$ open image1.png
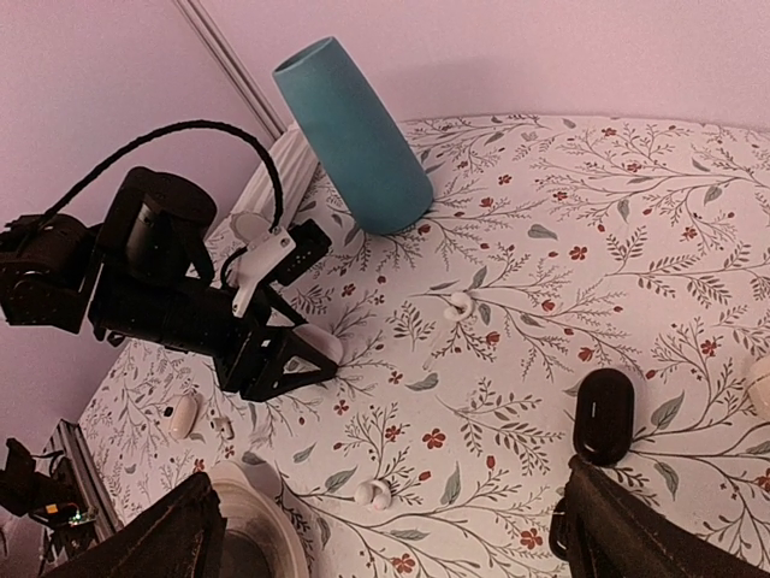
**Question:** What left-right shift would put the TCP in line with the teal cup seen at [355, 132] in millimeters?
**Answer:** 30 millimetres left.

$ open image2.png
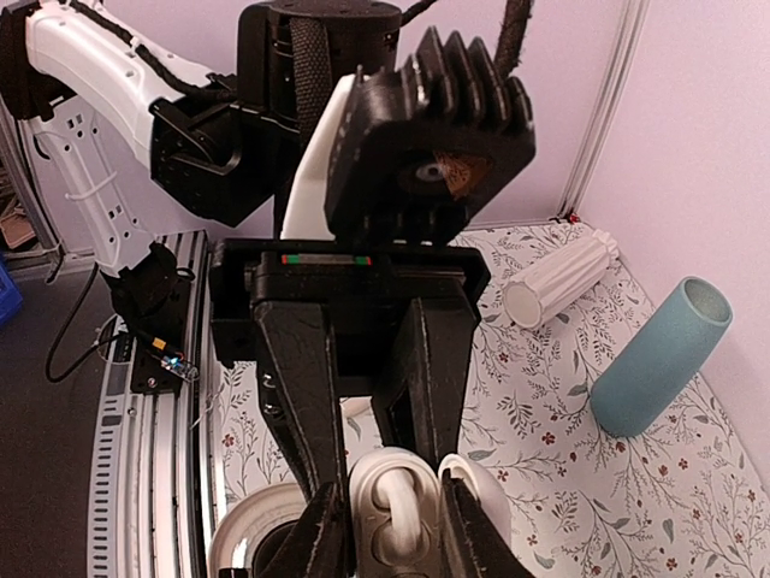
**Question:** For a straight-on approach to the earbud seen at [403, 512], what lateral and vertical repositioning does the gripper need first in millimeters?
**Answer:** 3 millimetres right, 2 millimetres down.

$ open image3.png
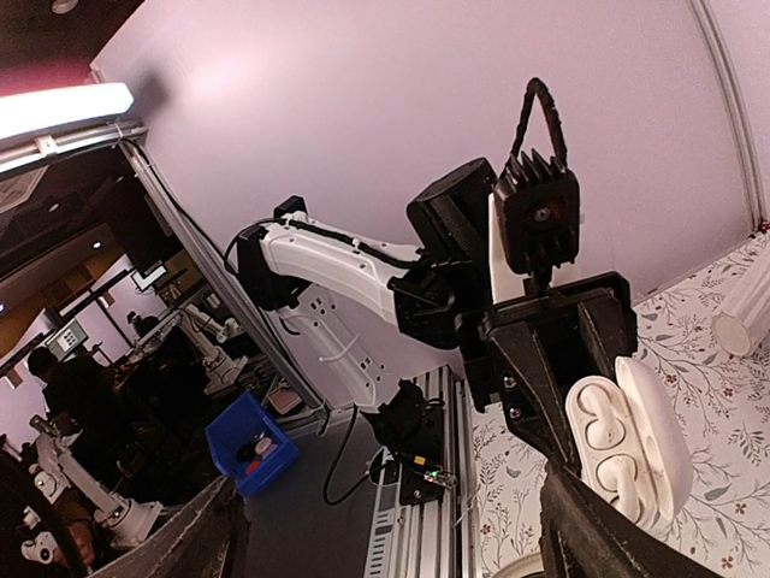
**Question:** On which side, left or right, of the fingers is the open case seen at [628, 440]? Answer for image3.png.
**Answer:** Right.

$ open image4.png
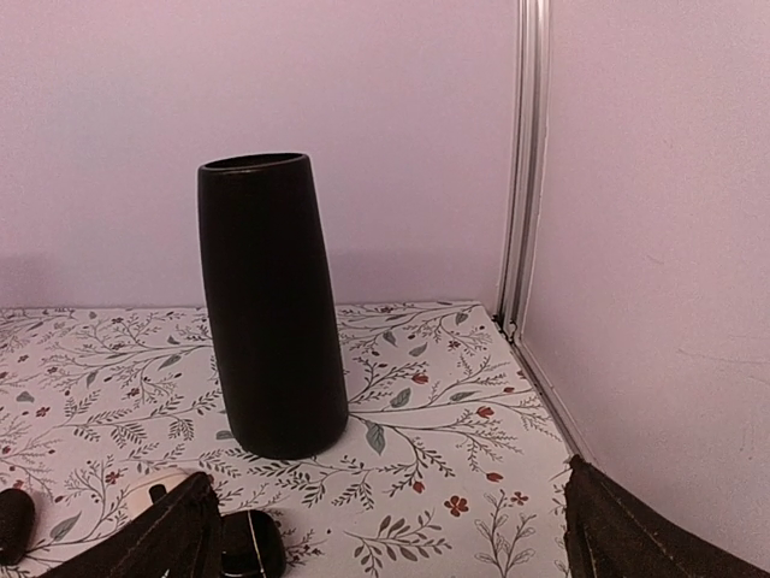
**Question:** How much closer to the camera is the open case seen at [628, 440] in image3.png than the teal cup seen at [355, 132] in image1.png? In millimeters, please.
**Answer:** 244 millimetres.

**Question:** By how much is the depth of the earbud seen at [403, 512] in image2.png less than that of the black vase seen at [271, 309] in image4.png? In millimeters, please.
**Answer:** 146 millimetres.

